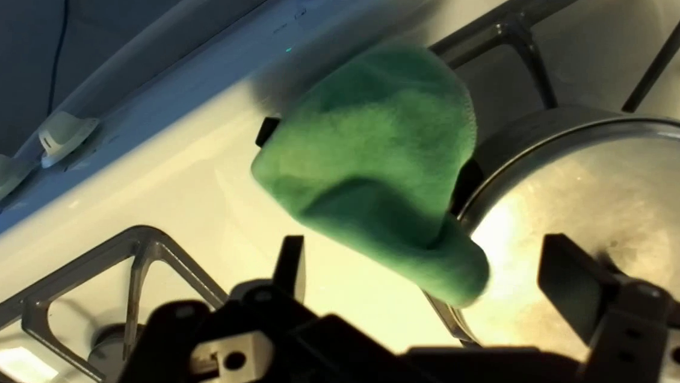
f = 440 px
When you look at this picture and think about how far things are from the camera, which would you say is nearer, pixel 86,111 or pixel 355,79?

Pixel 355,79 is in front.

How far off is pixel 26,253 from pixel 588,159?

Just about 373 mm.

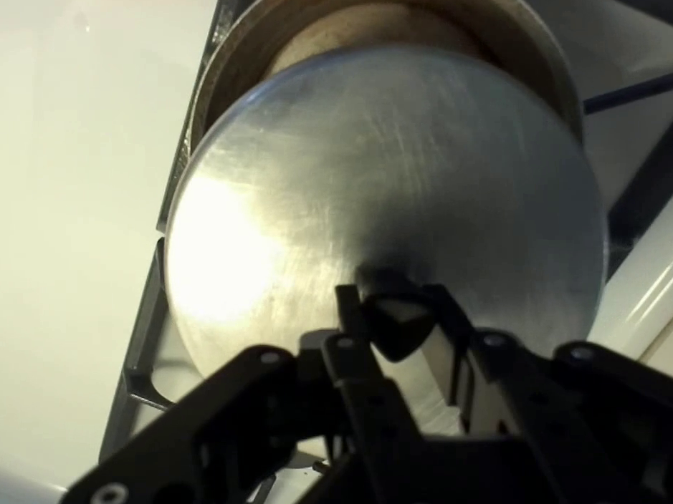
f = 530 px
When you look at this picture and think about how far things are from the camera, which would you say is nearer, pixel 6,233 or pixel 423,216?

Pixel 423,216 is in front.

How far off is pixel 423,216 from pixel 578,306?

Just about 65 mm.

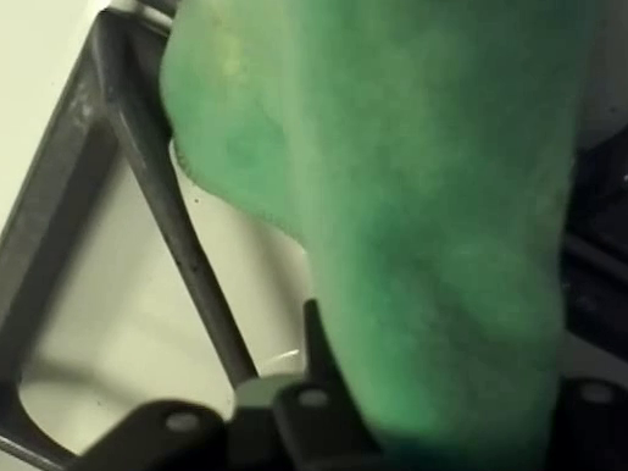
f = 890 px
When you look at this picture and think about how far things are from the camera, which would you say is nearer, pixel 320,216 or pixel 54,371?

Pixel 320,216 is in front.

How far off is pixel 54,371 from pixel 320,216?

Just about 171 mm.

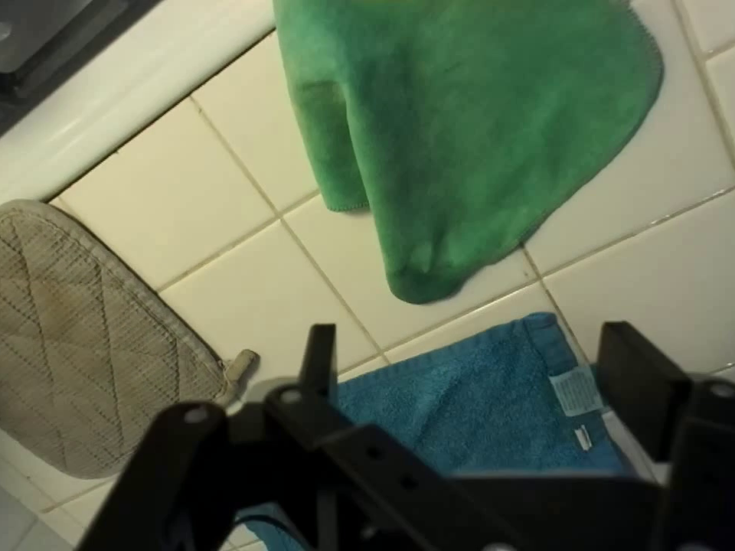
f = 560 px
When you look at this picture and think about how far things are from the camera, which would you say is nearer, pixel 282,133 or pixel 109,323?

Pixel 282,133 is in front.

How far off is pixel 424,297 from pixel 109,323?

Just about 212 mm.

